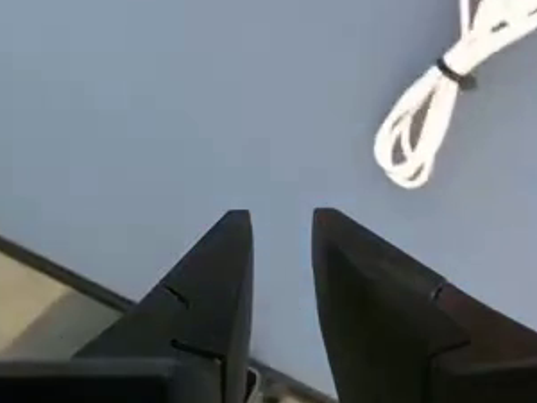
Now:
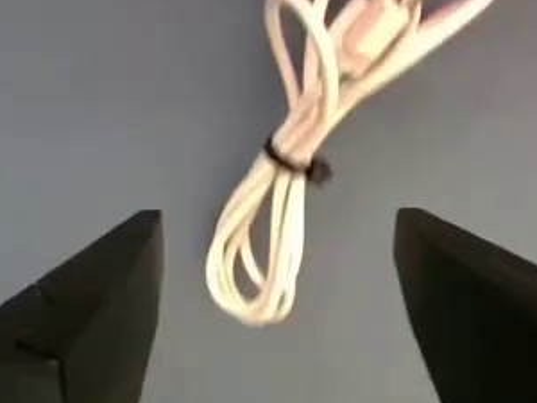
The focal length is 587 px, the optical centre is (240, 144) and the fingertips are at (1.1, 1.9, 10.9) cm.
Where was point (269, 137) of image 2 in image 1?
[442, 54]
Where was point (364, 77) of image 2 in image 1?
[516, 25]
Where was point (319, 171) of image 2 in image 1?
[469, 82]
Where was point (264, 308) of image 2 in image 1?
[408, 166]
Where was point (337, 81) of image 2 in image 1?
[497, 25]
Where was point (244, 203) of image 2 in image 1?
[415, 93]
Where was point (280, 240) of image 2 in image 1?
[429, 126]
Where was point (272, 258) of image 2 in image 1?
[421, 138]
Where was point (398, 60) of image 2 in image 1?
out of view
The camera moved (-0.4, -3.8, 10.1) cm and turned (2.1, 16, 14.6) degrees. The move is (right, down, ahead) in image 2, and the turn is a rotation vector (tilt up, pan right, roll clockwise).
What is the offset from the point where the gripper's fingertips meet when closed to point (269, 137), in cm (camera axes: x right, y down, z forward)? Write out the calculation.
Match in image 1: (442, 54)
Lens distortion: small
Corrected for the turn = (442, 54) rotated by (-2.1, -16, -14.6) degrees = (247, 54)
Parallax in y = 54 - 137 = -83 px
Pixels from centre = 54 - 144 = -90 px
Depth = (focal length * move down - pixels from centre * move ahead) / parallax = (587 * (-3.8) - (-90) * 10.1) / (-83) = (-2230.6 - (-909)) / (-83) = -1321.6 / (-83) = 15.9 cm
Right of the camera = (x - centre x) * depth / focal length = (269 - 240) * 15.9 / 587 = 0.8 cm
Down from the camera = (y - centre y) * depth / focal length = (137 - 144) * 15.9 / 587 = -0.2 cm
Offset = (right, down, depth) - fingertips = (0.8, -0.2, 15.9) - (1.1, 1.9, 10.9) = (-0.3, -2.1, 5.0) cm
Between the fingers? no
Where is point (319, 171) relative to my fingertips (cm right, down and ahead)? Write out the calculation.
Match in image 1: (469, 82)
Lens distortion: small
Corrected for the turn = (469, 82) rotated by (-2.1, -16, -14.6) degrees = (277, 75)
Parallax in y = 75 - 171 = -96 px
Pixels from centre = 75 - 144 = -69 px
Depth = (focal length * move down - pixels from centre * move ahead) / parallax = (587 * (-3.8) - (-69) * 10.1) / (-96) = (-2230.6 - (-696.9)) / (-96) = -1533.7 / (-96) = 16.0 cm
Right of the camera = (x - centre x) * depth / focal length = (319 - 240) * 16.0 / 587 = 2.2 cm
Down from the camera = (y - centre y) * depth / focal length = (171 - 144) * 16.0 / 587 = 0.7 cm
Offset = (right, down, depth) - fingertips = (2.2, 0.7, 16.0) - (1.1, 1.9, 10.9) = (1.1, -1.2, 5.1) cm
Between the fingers? no
